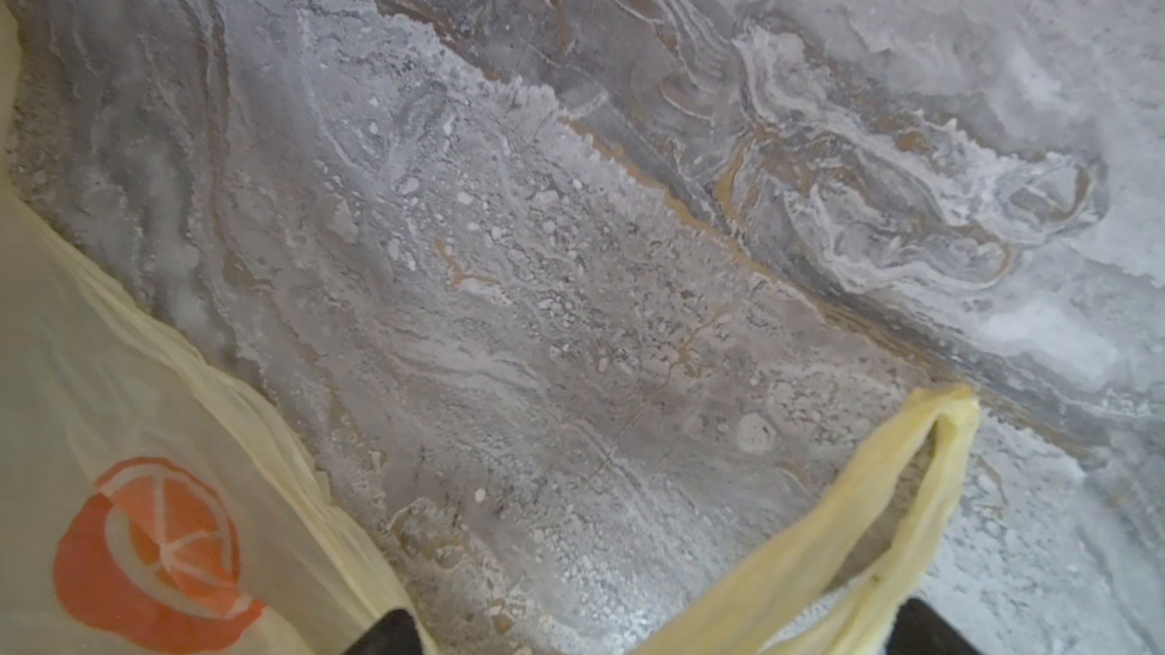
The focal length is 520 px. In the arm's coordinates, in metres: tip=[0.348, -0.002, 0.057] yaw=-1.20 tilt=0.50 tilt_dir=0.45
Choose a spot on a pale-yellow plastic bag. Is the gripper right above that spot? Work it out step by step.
Pale-yellow plastic bag: pixel (44, 378)
Where the gripper would land: (656, 540)
Offset right in the image ~ -0.168 m
Offset up in the image ~ 0.042 m
Image right, in the arm's axes = (cos(yaw), sin(yaw)) = (cos(-1.20), sin(-1.20)) = (0.362, -0.932)
Image up, in the arm's axes = (-sin(yaw), cos(yaw)) = (0.932, 0.362)
Move = offset right * image right + offset up * image up = -0.168 * (0.362, -0.932) + 0.042 * (0.932, 0.362) = (-0.022, 0.172) m
New position = tip + move = (0.348, -0.002) + (-0.022, 0.172) = (0.326, 0.170) m
Distance to move = sqrt((-0.022)**2 + 0.172**2) = 0.173 m
Lined up (within 0.02 m)? 0.173 >= 0.02, so no
